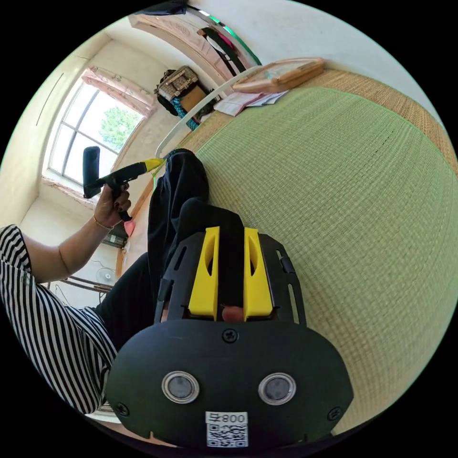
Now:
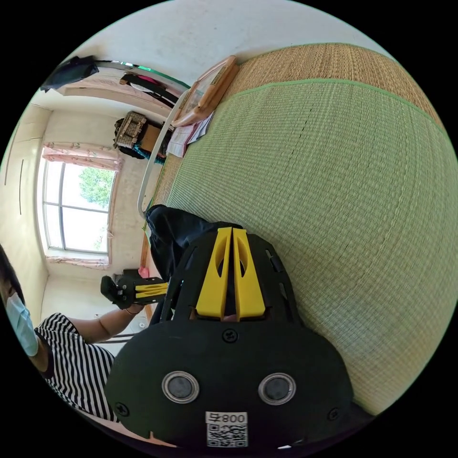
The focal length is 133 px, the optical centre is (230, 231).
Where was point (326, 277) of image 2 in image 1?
[391, 272]
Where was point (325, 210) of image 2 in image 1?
[398, 208]
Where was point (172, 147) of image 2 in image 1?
[224, 106]
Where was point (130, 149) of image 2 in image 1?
[168, 101]
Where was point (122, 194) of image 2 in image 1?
[140, 141]
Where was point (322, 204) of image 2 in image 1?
[396, 203]
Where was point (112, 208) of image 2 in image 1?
[125, 151]
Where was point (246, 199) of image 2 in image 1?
[321, 168]
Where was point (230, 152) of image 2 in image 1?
[305, 125]
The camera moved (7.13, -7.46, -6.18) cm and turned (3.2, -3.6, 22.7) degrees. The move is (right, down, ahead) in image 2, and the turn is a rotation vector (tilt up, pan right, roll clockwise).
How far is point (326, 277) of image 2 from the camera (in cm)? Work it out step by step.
Match in image 1: (391, 272)
Lens distortion: too large to triangulate
Depth by eye ≈ 12.1 cm
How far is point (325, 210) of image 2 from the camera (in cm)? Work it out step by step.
Match in image 1: (398, 208)
Lens distortion: too large to triangulate
Depth by eye ≈ 12.8 cm
